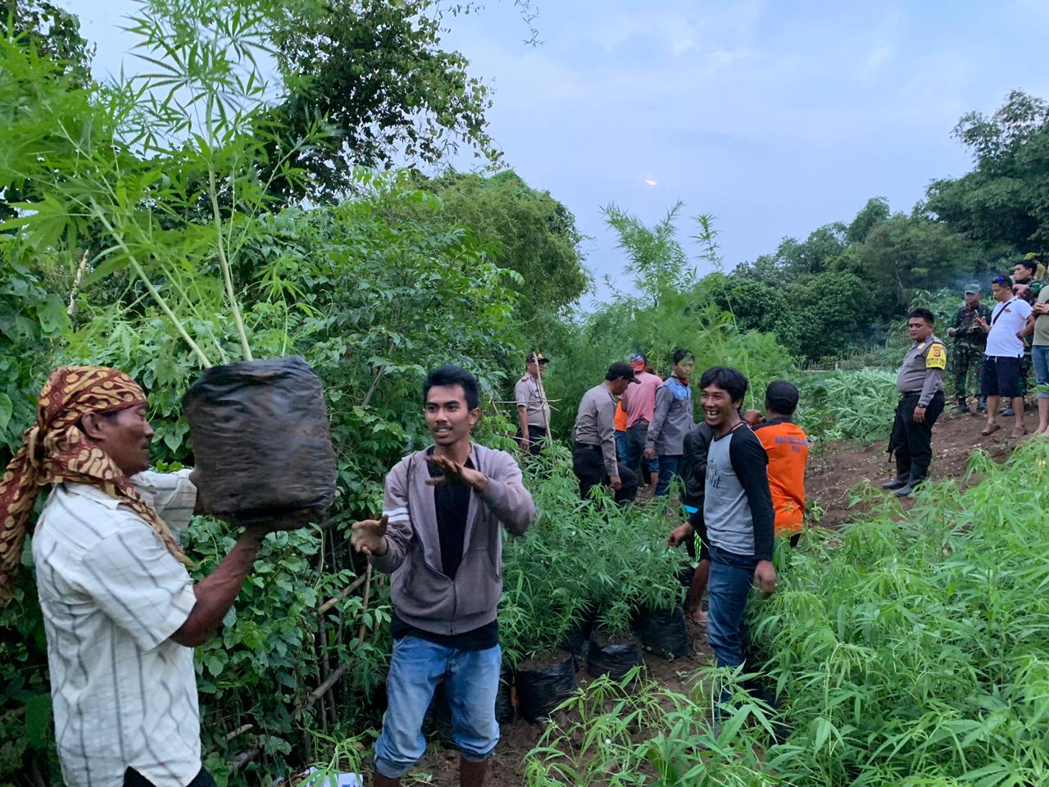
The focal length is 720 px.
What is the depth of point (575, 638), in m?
4.40
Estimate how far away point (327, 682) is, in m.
3.40
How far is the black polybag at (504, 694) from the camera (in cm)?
391.6
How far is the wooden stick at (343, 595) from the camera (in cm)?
355.7
